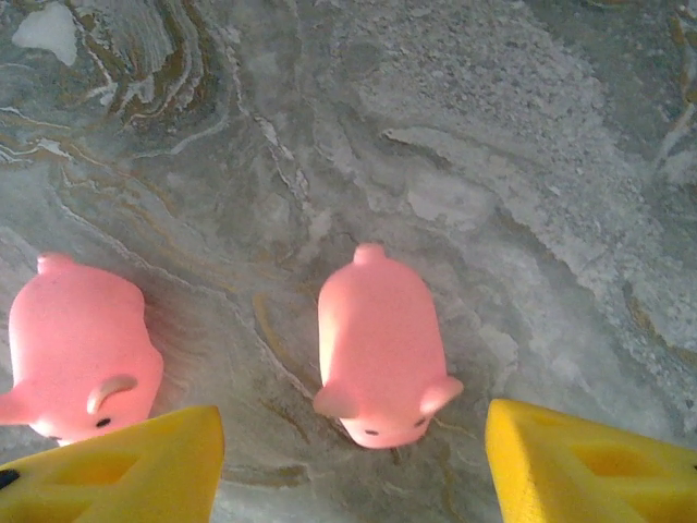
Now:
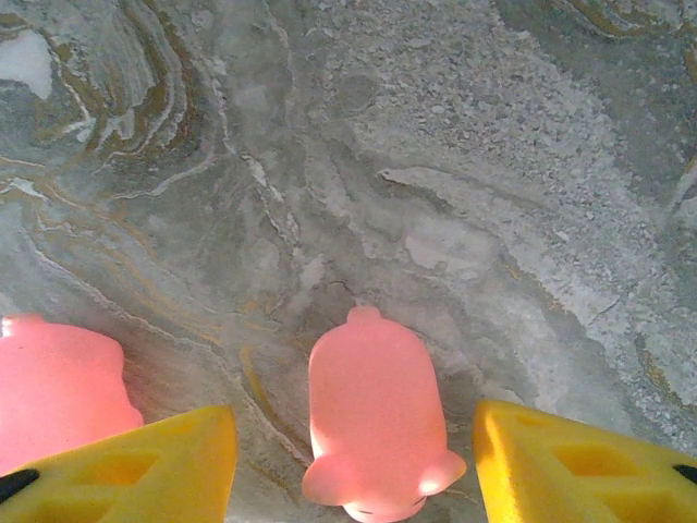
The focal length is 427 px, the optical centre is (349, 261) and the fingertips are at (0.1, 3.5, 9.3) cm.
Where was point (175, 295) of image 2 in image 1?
[192, 246]
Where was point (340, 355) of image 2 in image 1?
[348, 290]
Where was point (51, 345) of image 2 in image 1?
[80, 284]
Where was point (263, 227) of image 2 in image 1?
[274, 183]
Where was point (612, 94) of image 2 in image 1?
[601, 59]
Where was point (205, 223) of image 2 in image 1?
[220, 180]
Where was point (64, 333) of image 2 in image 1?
[91, 275]
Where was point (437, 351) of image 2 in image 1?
[437, 297]
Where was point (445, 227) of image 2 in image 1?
[445, 182]
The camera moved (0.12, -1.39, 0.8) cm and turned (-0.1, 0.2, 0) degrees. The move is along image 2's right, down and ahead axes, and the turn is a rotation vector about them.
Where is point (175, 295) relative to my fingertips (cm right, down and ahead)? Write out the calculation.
Match in image 1: (192, 246)
Lens distortion: small
With the camera's turn undone = (192, 246) rotated by (0.1, -0.2, 0) degrees = (190, 245)
Shift in y = 245 - 295 = -50 px
Pixels from centre = 245 - 261 = -16 px
Depth = (focal length × move down - pixels from centre × move ahead) / shift = (427 × (-1.39) - (-16) × 0.8) / (-50) = (-593.53 - (-12.8)) / (-50) = -580.73 / (-50) = 11.6 cm
Right of the camera = (x - centre x) × depth / focal length = (175 - 349) × 11.6 / 427 = -4.7 cm
Down from the camera = (y - centre y) × depth / focal length = (295 - 261) × 11.6 / 427 = 0.9 cm
Offset = (right, down, depth) - fingertips = (-4.7, 0.9, 11.6) - (0.1, 3.5, 9.3) = (-4.8, -2.6, 2.3) cm
Between the fingers? no
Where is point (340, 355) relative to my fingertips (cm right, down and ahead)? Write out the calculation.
Match in image 1: (348, 290)
Lens distortion: small
With the camera's turn undone = (348, 290) rotated by (0.1, -0.2, 0) degrees = (347, 289)
Shift in y = 289 - 355 = -66 px
Pixels from centre = 289 - 261 = 28 px
Depth = (focal length × move down - pixels from centre × move ahead) / shift = (427 × (-1.39) - 28 × 0.8) / (-66) = (-593.53 - 22.4) / (-66) = -615.93 / (-66) = 9.3 cm
Right of the camera = (x - centre x) × depth / focal length = (340 - 349) × 9.3 / 427 = -0.2 cm
Down from the camera = (y - centre y) × depth / focal length = (355 - 261) × 9.3 / 427 = 2.0 cm
Offset = (right, down, depth) - fingertips = (-0.2, 2.0, 9.3) - (0.1, 3.5, 9.3) = (-0.3, -1.5, 0.0) cm
Between the fingers? maybe
